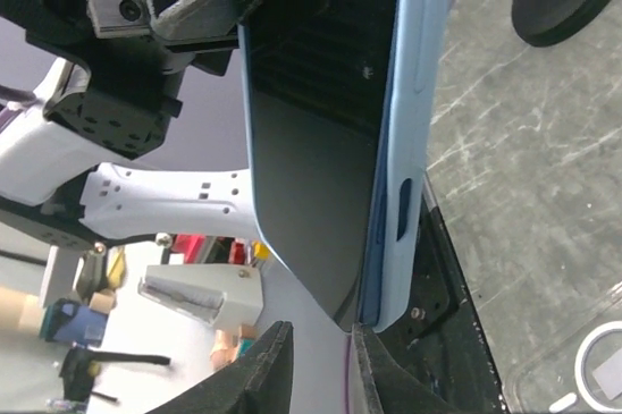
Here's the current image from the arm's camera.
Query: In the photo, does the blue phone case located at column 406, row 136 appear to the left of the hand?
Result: No
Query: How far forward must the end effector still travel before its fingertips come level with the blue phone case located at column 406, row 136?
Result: Approximately 1.1 centimetres.
